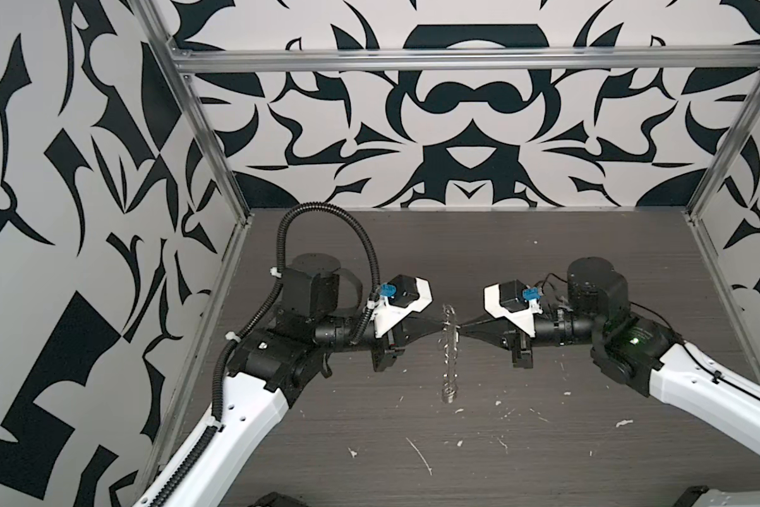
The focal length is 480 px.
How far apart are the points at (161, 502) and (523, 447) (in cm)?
60.4
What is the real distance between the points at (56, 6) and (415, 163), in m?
0.689
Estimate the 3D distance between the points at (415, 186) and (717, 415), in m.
0.875
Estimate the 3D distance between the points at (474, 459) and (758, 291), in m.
0.712
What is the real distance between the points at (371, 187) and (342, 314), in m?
0.662
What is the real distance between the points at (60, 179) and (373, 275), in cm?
51.0
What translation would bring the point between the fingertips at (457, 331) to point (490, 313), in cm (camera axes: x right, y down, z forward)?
3.9, -3.5, -8.7
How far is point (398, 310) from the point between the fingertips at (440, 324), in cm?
12.1
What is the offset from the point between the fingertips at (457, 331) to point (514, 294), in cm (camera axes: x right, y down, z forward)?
6.4, -6.0, -11.3
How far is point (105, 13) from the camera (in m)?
0.786
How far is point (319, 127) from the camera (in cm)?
108.6
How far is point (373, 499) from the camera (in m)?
0.807
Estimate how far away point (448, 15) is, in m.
0.897
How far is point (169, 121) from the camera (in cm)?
99.0
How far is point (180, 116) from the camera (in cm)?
101.4
